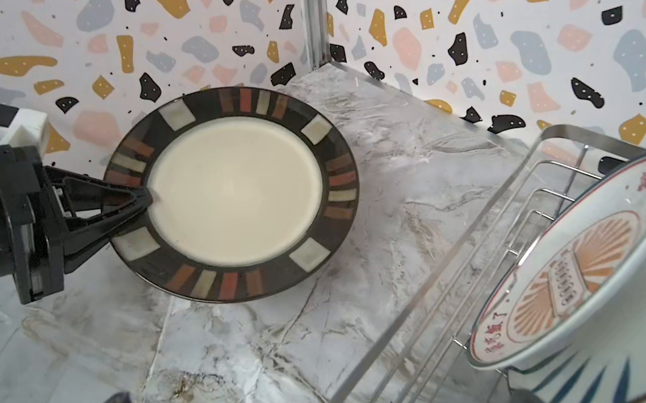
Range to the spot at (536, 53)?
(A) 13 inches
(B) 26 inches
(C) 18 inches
C
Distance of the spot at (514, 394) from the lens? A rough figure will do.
4 inches
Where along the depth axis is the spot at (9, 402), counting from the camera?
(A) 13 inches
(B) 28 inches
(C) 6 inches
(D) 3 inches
A
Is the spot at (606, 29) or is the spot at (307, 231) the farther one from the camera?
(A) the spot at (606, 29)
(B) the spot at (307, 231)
A
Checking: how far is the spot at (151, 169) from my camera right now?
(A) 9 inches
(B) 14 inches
B
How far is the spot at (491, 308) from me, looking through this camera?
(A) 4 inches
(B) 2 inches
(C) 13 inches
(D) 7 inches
C
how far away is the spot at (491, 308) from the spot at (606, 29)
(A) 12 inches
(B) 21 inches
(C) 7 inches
A
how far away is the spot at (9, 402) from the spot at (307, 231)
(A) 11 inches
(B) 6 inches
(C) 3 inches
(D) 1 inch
A
